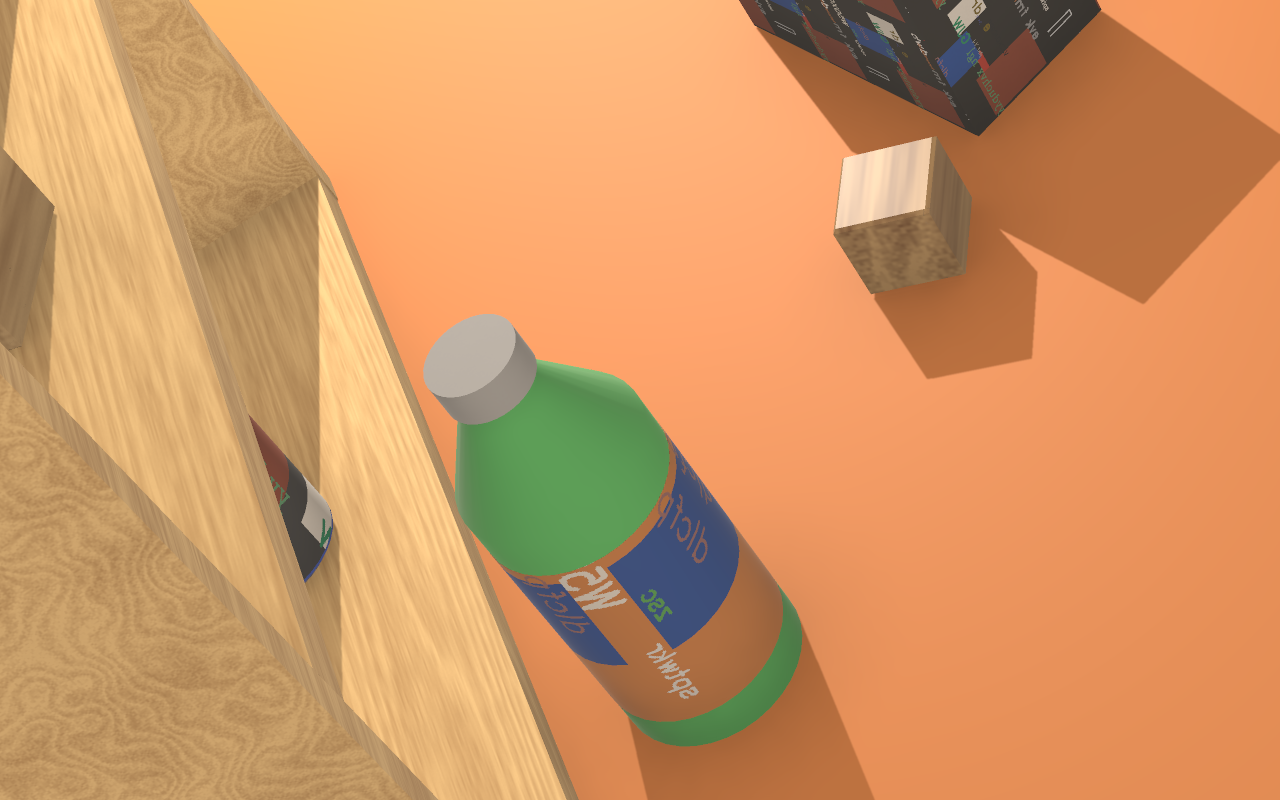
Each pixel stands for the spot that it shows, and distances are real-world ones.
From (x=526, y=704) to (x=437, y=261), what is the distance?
0.241 metres

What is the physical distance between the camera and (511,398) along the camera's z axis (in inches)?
34.27

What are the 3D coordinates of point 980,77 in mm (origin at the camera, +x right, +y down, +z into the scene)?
(118, -112, 1064)

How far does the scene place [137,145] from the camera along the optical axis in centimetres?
93.0

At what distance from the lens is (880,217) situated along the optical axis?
102.2cm

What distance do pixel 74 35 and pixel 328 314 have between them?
0.202 metres

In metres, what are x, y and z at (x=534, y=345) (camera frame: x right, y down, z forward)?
(-0.038, -0.020, 1.115)

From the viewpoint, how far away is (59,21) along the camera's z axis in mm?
993

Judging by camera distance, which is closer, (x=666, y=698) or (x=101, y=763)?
(x=101, y=763)

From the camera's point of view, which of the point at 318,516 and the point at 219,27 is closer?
the point at 318,516

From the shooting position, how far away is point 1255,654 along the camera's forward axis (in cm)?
89.0

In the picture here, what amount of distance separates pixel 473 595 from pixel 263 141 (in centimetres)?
25.2

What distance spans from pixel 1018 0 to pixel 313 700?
0.438 meters

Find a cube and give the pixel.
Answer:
(903,215)

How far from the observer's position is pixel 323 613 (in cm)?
105.7

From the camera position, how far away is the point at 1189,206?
39.77 inches

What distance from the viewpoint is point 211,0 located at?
4.439 ft

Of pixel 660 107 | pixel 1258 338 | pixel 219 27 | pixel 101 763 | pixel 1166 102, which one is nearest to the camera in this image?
pixel 101 763
